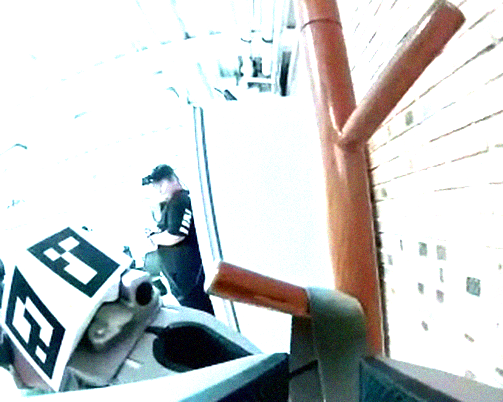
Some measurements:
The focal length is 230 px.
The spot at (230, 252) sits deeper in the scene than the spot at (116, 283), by 22.5 inches.
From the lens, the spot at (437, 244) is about 16.9 inches away.
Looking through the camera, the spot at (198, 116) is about 30.4 inches away.
